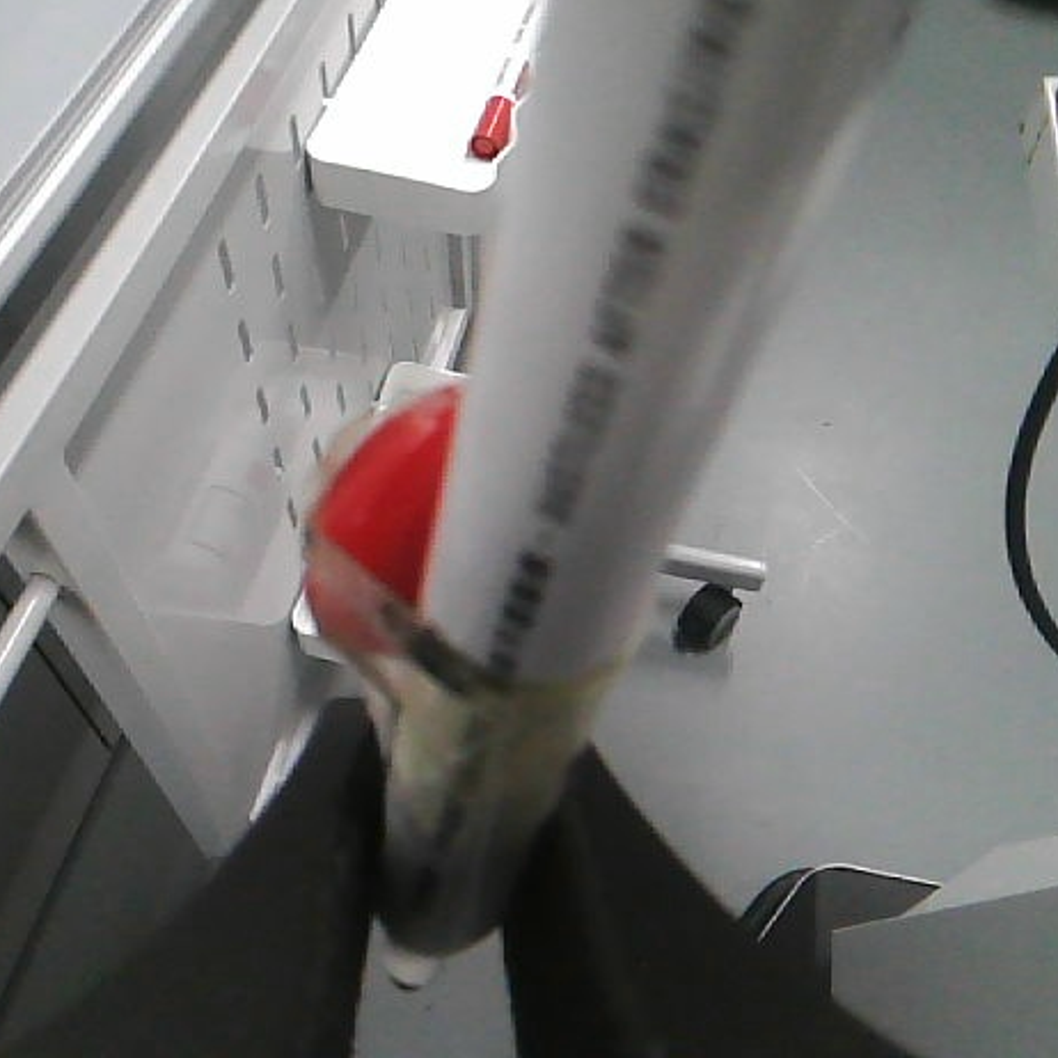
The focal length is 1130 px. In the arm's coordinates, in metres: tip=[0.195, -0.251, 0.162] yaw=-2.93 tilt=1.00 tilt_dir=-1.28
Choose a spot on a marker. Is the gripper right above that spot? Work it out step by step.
Marker: pixel (491, 136)
Spot straight below the gripper: (446, 784)
Offset right in the image ~ -0.002 m
Offset up in the image ~ 0.389 m
Image right, in the arm's axes = (cos(yaw), sin(yaw)) = (cos(-2.93), sin(-2.93)) = (-0.978, -0.210)
Image up, in the arm's axes = (-sin(yaw), cos(yaw)) = (0.210, -0.978)
Move = offset right * image right + offset up * image up = -0.002 * (-0.978, -0.210) + 0.389 * (0.210, -0.978) = (0.084, -0.380) m
Goal = tip + move = (0.195, -0.251) + (0.084, -0.380) = (0.279, -0.631) m
Length of the move = sqrt(0.084**2 + (-0.380)**2) = 0.389 m
Lined up (within 0.02 m)? 0.389 >= 0.02, so no
